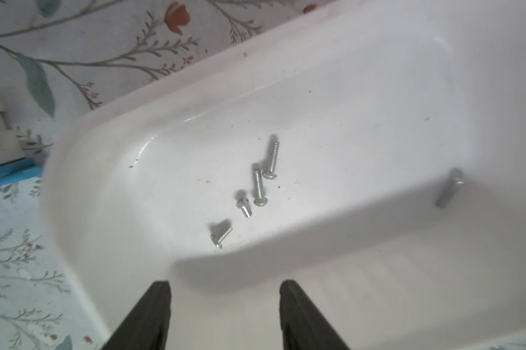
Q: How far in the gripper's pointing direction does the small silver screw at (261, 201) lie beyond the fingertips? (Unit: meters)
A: 0.066 m.
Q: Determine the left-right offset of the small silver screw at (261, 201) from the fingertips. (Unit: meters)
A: Right 0.021 m.
